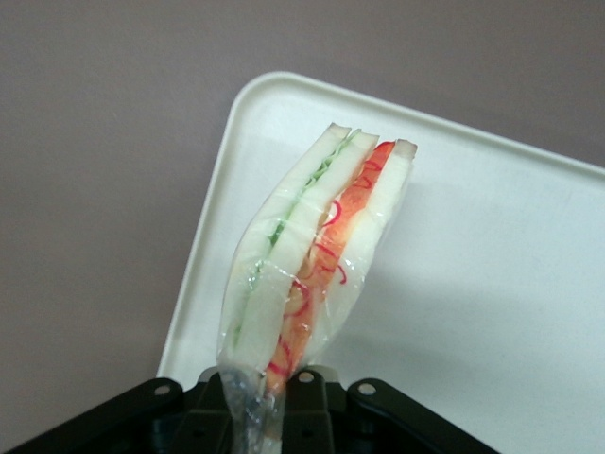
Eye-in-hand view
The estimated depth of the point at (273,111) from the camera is 250 millimetres.
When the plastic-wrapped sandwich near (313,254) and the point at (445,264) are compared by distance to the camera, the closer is the plastic-wrapped sandwich near (313,254).
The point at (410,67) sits 246 millimetres from the camera.
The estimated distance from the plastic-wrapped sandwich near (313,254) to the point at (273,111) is 144 millimetres.
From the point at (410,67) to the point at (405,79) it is 9 millimetres.
